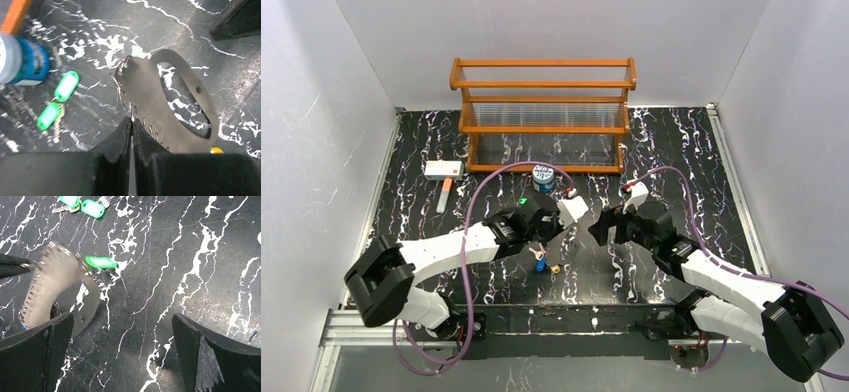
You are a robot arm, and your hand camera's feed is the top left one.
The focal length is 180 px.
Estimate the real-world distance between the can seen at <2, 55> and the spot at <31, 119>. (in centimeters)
11.3
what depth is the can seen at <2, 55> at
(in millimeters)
197
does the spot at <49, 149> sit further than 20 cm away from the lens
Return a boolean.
true
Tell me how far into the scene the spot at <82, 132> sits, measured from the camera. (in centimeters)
25.2
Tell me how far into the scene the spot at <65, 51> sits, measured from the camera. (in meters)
0.254
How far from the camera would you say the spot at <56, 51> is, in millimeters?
259
